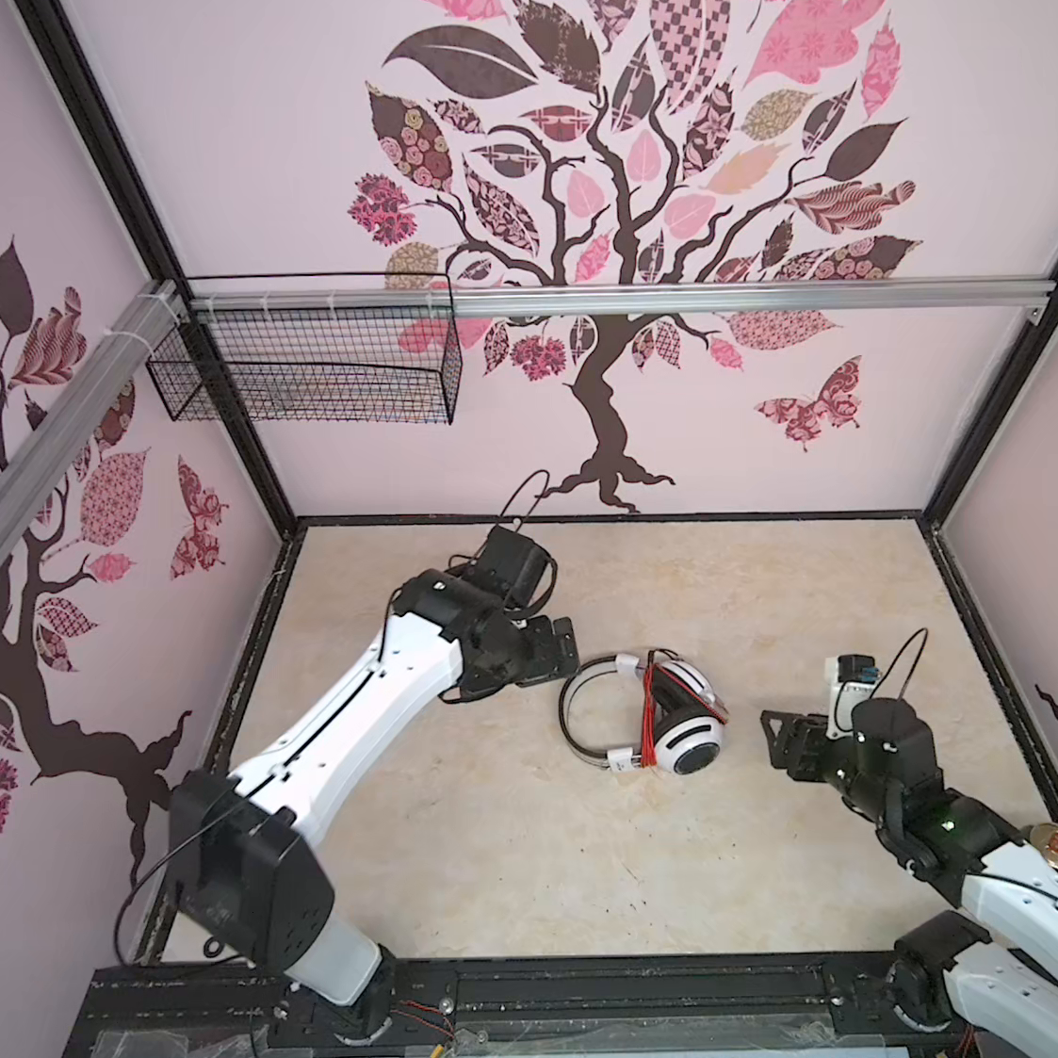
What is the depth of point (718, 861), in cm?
86.0
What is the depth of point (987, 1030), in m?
0.615
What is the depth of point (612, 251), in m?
0.909
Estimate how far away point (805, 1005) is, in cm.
76.7
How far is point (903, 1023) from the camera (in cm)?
73.6
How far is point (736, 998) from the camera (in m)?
0.773
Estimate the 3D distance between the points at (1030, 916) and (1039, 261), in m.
0.857
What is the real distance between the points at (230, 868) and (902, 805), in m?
0.550
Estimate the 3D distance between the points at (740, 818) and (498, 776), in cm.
32.6
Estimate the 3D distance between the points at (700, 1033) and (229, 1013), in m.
0.523
